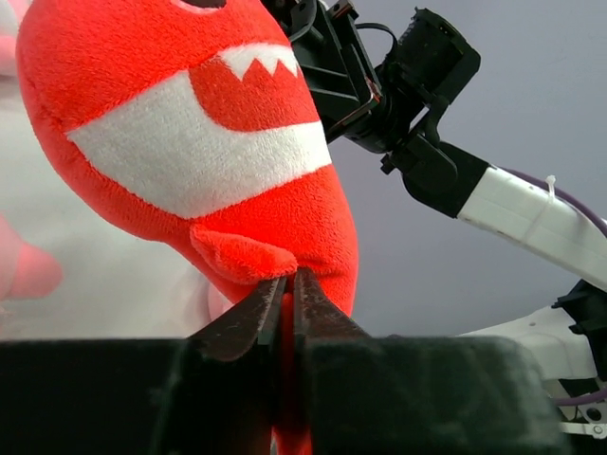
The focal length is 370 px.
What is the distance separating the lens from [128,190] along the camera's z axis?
126mm

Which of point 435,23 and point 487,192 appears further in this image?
point 487,192

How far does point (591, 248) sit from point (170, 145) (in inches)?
14.91

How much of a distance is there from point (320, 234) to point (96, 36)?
96mm

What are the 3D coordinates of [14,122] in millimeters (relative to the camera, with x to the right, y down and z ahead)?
(-291, -110, 366)

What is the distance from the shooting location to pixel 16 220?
12.31 inches

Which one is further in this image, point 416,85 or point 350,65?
point 416,85

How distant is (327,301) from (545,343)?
0.38 m

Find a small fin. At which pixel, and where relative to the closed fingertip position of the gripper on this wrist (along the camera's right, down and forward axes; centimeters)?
[244, 254], offset (-1.6, -0.9, -2.0)

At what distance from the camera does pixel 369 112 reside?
0.26 meters

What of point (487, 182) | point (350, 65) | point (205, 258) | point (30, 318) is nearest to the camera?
point (205, 258)

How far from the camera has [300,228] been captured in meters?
0.14

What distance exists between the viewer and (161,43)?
4.57 inches

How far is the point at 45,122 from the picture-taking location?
11.6cm

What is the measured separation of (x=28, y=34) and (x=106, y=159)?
0.04 metres

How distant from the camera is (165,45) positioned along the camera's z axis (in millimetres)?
116

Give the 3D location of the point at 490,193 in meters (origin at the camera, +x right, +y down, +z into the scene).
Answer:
(0.166, -0.035, 0.331)

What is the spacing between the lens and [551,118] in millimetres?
641
